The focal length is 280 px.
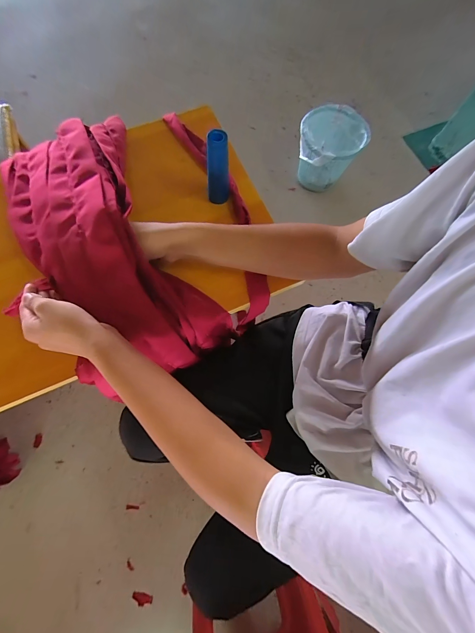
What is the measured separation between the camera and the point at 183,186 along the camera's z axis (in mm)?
471

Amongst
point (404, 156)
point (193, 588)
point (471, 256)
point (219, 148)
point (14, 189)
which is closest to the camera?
point (471, 256)

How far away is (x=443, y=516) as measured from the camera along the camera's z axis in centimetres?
21.8

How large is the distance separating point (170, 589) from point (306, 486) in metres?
1.013

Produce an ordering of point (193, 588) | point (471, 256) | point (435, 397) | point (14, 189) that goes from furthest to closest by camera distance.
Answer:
point (193, 588) → point (14, 189) → point (435, 397) → point (471, 256)

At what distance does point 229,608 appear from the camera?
48.3cm

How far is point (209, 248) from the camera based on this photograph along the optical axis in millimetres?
386

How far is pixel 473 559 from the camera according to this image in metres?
0.177

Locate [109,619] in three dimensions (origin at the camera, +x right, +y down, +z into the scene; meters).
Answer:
(-0.403, 0.955, 0.876)

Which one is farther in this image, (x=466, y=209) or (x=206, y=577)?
(x=206, y=577)

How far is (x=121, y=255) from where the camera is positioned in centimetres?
34.5

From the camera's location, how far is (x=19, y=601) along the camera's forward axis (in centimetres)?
86.3

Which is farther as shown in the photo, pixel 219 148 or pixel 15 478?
pixel 15 478

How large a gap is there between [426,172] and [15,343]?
6.258 ft

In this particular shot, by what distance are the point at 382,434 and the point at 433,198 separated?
0.813ft

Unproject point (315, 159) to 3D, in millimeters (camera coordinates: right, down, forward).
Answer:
(312, -628, 1112)

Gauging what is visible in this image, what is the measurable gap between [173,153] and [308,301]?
15.88 inches

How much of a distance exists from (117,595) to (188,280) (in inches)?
43.38

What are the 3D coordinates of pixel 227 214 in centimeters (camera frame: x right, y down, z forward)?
(-1.8, -17.9, 48.8)

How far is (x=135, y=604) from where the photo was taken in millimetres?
890

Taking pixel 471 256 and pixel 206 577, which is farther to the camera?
pixel 206 577

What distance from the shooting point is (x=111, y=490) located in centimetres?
99.2

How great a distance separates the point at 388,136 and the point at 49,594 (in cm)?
236.6
